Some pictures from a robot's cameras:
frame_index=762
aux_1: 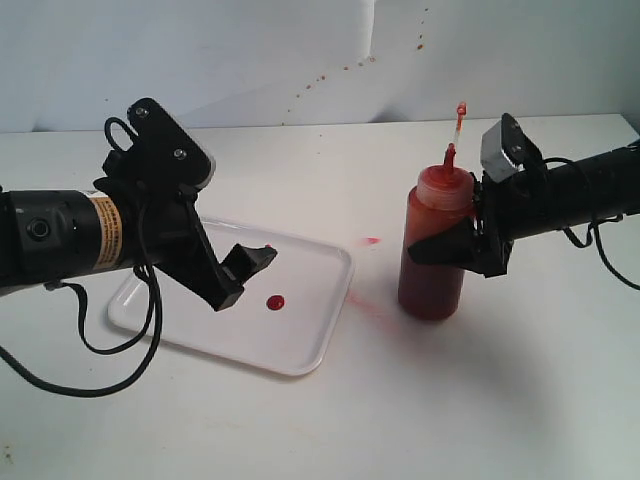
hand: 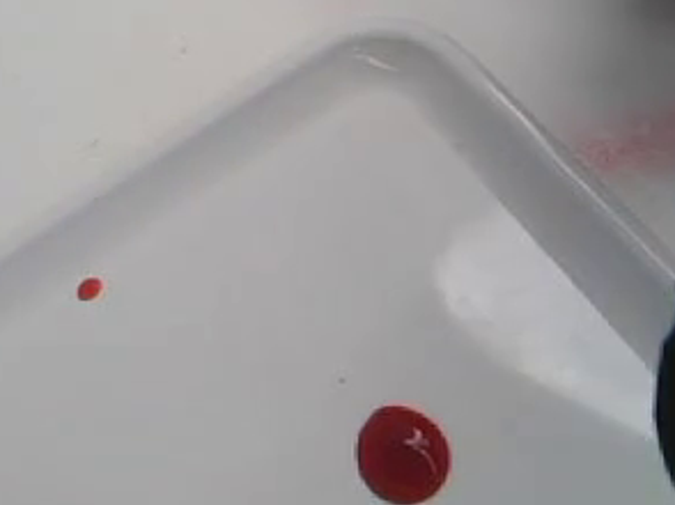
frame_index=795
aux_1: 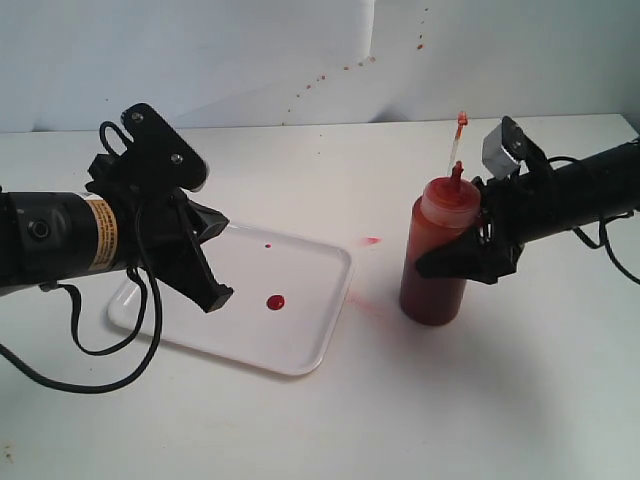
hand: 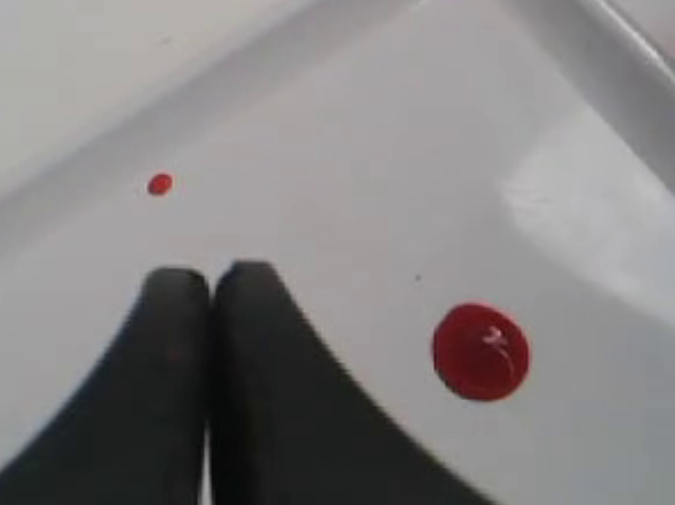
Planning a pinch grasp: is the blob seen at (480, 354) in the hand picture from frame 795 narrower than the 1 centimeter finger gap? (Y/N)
N
